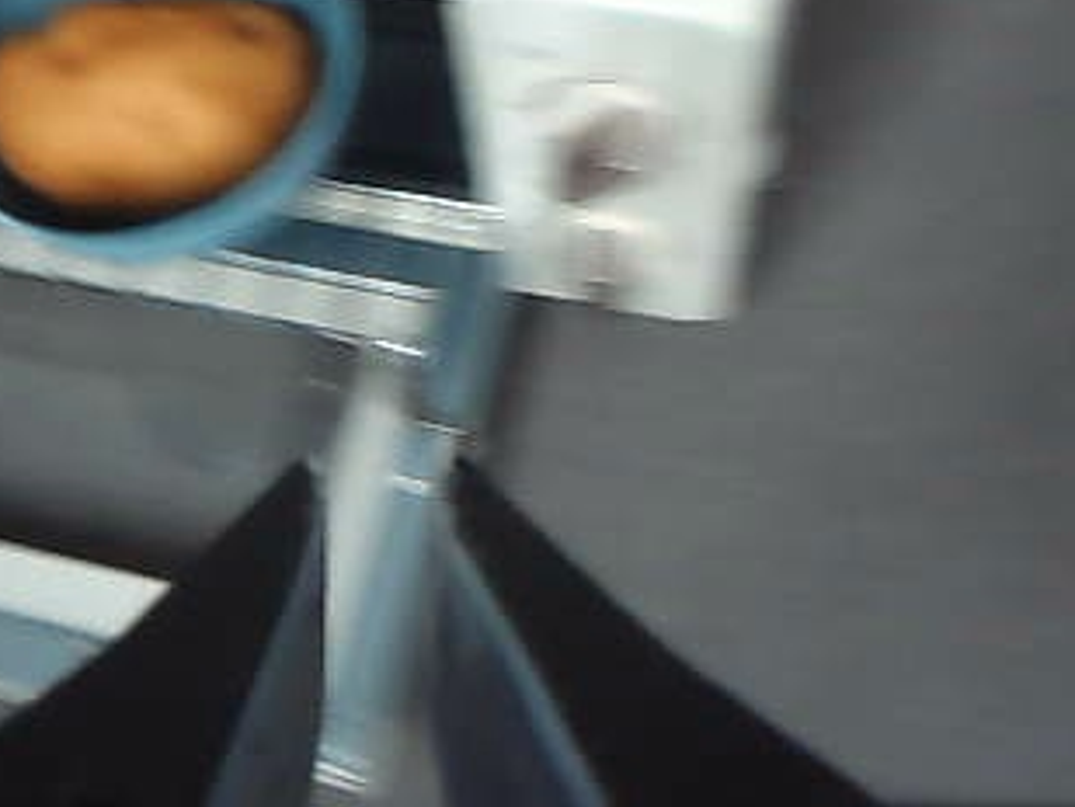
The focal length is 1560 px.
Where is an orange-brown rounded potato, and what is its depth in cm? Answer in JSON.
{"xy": [130, 102], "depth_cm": 41.5}
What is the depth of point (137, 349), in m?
0.540
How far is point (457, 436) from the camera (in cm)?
47.5
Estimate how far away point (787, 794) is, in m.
0.081
